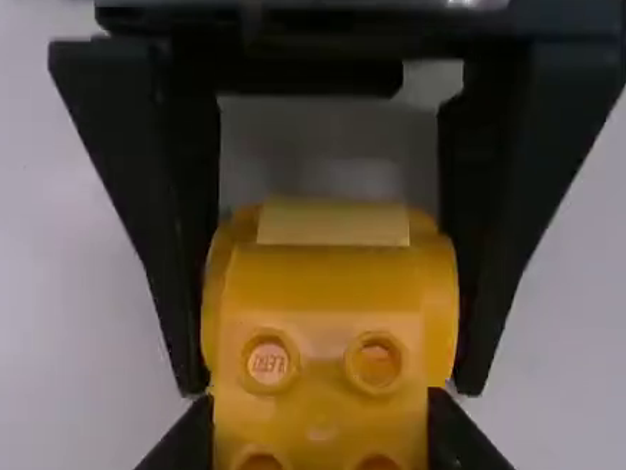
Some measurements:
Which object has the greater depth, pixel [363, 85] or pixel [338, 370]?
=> pixel [363, 85]
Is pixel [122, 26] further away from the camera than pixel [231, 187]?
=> no
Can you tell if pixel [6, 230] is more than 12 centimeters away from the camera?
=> yes
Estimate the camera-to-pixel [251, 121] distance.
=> about 16.9 centimeters
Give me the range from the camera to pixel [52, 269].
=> about 15.4 centimeters
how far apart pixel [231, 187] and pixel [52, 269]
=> about 5.4 centimeters
